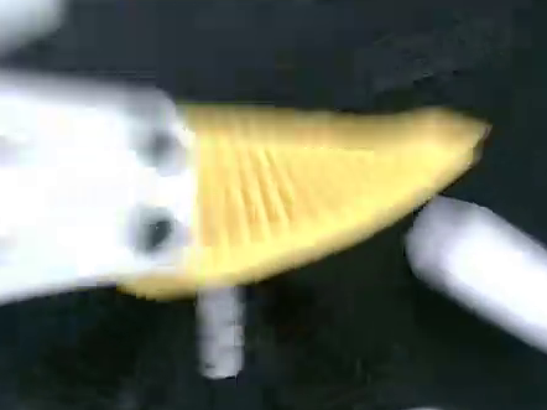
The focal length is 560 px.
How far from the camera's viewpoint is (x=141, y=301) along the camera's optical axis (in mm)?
107

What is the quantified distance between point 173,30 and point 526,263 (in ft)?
0.42

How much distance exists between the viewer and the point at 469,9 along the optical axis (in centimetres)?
18.8

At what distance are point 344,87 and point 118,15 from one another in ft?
0.26

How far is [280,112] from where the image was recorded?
18.5 centimetres

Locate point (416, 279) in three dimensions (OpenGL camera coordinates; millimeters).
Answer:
(48, -25, -195)

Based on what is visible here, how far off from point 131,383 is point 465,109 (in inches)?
5.77

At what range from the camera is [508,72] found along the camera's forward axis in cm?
19.1

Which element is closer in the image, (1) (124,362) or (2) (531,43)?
(1) (124,362)

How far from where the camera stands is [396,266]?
7.64 inches

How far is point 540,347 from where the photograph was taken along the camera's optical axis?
0.20 m

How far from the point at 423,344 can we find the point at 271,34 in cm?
11.7

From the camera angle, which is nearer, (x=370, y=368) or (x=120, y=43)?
(x=370, y=368)

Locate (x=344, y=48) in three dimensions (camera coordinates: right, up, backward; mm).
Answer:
(24, 52, -185)

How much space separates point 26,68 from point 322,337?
134mm

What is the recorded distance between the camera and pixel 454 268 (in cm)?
16.5

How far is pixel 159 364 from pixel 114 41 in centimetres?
11.9

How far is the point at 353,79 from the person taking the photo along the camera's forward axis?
0.612 feet

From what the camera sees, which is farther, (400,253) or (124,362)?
(400,253)

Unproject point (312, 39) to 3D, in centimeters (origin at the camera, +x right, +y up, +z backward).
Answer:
(1.3, 5.5, -18.4)

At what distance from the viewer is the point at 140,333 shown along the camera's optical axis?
0.10 m
